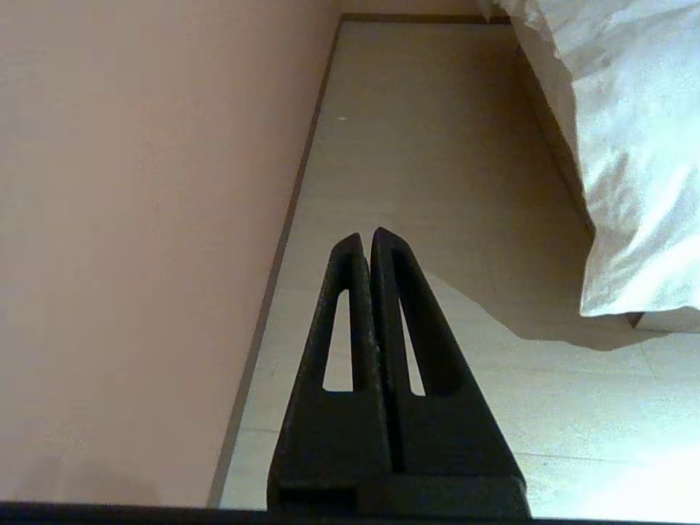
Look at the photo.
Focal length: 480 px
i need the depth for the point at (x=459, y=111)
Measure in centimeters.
It's 189.1 cm away.

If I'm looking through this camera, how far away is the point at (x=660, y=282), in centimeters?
Maybe 85.0 cm.

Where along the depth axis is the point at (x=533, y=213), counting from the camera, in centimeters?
Roughly 144.6 cm.

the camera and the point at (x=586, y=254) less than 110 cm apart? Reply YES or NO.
NO

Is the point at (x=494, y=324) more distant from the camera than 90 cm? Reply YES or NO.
YES

